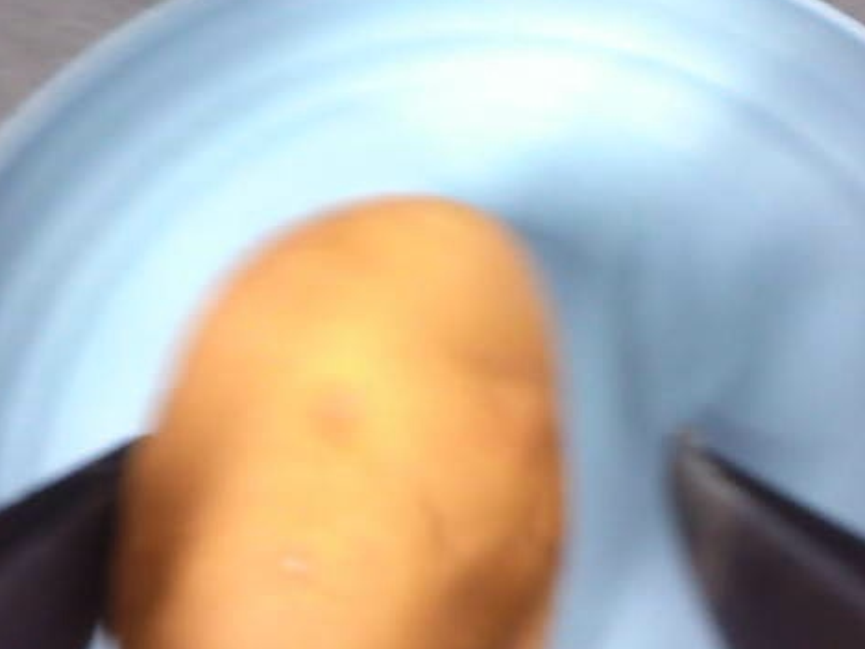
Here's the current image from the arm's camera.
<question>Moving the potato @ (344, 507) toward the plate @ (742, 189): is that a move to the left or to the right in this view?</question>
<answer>right</answer>
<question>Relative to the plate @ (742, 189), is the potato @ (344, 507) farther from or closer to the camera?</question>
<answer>closer</answer>
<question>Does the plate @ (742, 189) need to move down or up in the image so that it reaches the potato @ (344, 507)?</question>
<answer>down</answer>
